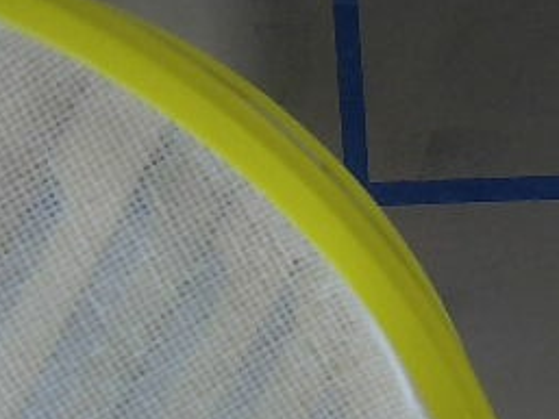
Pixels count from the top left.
Q1. the spot at pixel [57, 298] further than 300 mm from cam
Reply YES or NO.
A1. NO

Q2. the spot at pixel [327, 302] further than 370 mm from cam
Reply YES or NO.
A2. NO

Q3. the spot at pixel [127, 337] further than 310 mm from cam
Reply YES or NO.
A3. NO

Q4. the spot at pixel [423, 27] further than 160 mm from cam
Reply YES or NO.
A4. YES

Q5. the spot at pixel [105, 33] further than 330 mm from cam
Reply YES or NO.
A5. NO

Q6. the spot at pixel [523, 233] further than 300 mm from cam
Reply YES or NO.
A6. YES

Q7. Is the spot at pixel [22, 398] in excess of 100 mm from the lens? Reply YES or NO.
A7. YES

Q8. Give me the direct distance from the spot at pixel [22, 398] to the spot at pixel [423, 27]. A rough figure will do.
A8. 259 mm

